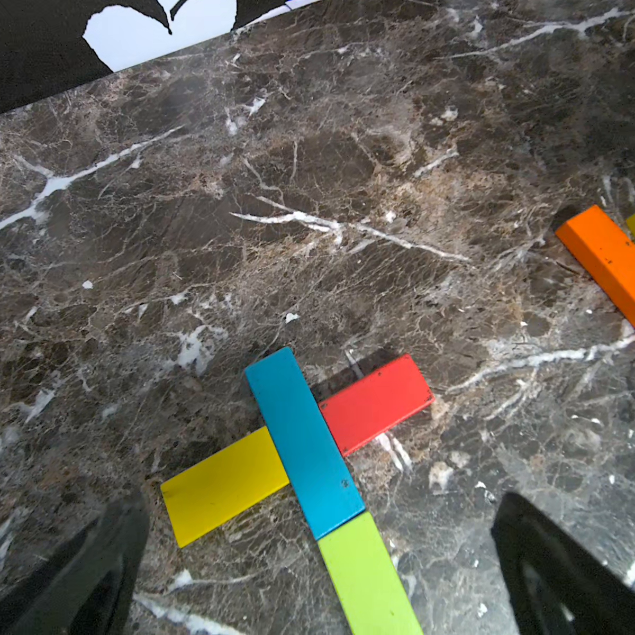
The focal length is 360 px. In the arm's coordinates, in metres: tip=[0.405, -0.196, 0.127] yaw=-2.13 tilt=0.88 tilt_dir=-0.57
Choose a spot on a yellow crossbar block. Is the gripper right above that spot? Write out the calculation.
Yellow crossbar block: at (224, 483)
Where the gripper would land: (311, 493)
Gap right in the picture ≈ -0.044 m
Gap up in the picture ≈ 0.004 m
Picture right, in the arm's axes = (cos(yaw), sin(yaw)) = (cos(-2.13), sin(-2.13)) = (-0.531, -0.848)
Picture up, in the arm's axes = (-sin(yaw), cos(yaw)) = (0.848, -0.531)
Move = gap right · picture right + gap up · picture up = -0.044 · (-0.531, -0.848) + 0.004 · (0.848, -0.531) = (0.027, 0.035) m
Goal = tip + move = (0.405, -0.196) + (0.027, 0.035) = (0.432, -0.161) m
Length of the move = √(0.027² + 0.035²) = 0.044 m
Lined up (within 0.02 m)? 0.044 ≥ 0.02, so no
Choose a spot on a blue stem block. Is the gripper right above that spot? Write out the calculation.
Blue stem block: at (302, 440)
Where the gripper would land: (311, 493)
Gap right in the picture ≈ -0.005 m
Gap up in the picture ≈ 0.024 m
Picture right, in the arm's axes = (cos(yaw), sin(yaw)) = (cos(-2.13), sin(-2.13)) = (-0.531, -0.848)
Picture up, in the arm's axes = (-sin(yaw), cos(yaw)) = (0.848, -0.531)
Move = gap right · picture right + gap up · picture up = -0.005 · (-0.531, -0.848) + 0.024 · (0.848, -0.531) = (0.023, -0.009) m
Goal = tip + move = (0.405, -0.196) + (0.023, -0.009) = (0.428, -0.205) m
Length of the move = √(0.023² + (-0.009)²) = 0.025 m
Lined up (within 0.02 m)? 0.025 ≥ 0.02, so no
